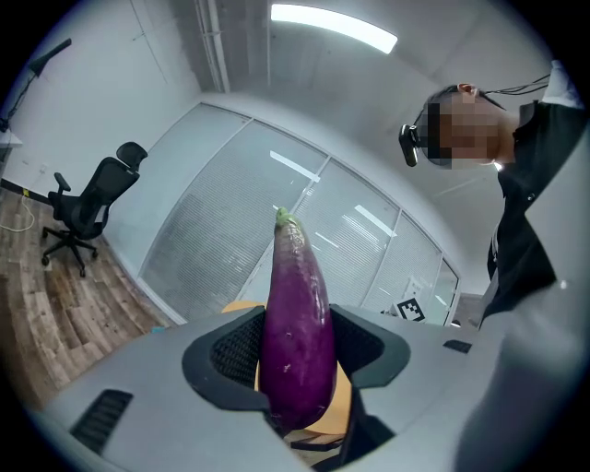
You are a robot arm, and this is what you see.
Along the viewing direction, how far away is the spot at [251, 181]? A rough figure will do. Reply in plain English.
Estimated at 1.4m.
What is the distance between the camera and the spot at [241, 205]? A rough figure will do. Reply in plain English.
Approximately 1.3m.
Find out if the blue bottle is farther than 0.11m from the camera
I can't spot any blue bottle.
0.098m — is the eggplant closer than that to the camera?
Yes.
